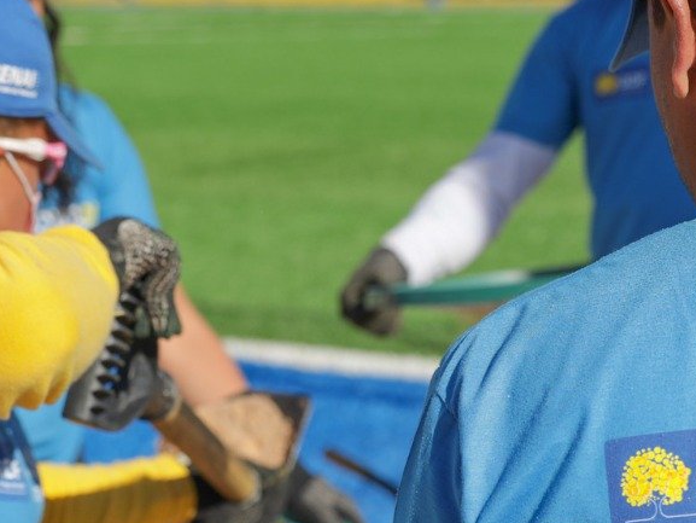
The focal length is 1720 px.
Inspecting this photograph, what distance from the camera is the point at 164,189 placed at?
1456 centimetres

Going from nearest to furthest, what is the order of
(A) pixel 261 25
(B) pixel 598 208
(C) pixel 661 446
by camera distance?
(C) pixel 661 446
(B) pixel 598 208
(A) pixel 261 25

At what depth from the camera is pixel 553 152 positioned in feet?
12.6

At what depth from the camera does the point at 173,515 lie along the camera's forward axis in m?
2.73

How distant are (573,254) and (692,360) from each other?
10.2m

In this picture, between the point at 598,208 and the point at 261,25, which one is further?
the point at 261,25

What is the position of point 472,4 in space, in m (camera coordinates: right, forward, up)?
(3.63, 50.69, 7.47)

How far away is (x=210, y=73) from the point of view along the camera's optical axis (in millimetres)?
26445

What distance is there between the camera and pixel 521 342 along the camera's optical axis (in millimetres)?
1277

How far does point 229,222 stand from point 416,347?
4687 mm

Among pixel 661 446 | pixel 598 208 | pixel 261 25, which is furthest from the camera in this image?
pixel 261 25

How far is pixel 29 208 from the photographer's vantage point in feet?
7.38

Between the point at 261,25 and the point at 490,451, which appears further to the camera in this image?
the point at 261,25

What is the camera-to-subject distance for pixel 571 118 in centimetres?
376

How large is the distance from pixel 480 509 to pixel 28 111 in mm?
1091

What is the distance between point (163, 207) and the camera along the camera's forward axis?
13597 millimetres

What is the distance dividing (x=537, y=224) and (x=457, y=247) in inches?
346

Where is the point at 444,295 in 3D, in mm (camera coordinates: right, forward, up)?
(209, 3715, -73)

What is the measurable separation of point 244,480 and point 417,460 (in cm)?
144

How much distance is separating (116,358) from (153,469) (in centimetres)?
69

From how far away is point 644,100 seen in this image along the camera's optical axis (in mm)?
3406

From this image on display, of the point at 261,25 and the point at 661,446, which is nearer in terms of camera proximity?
the point at 661,446

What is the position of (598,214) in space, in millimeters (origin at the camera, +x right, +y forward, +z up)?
(517, 3550, 96)
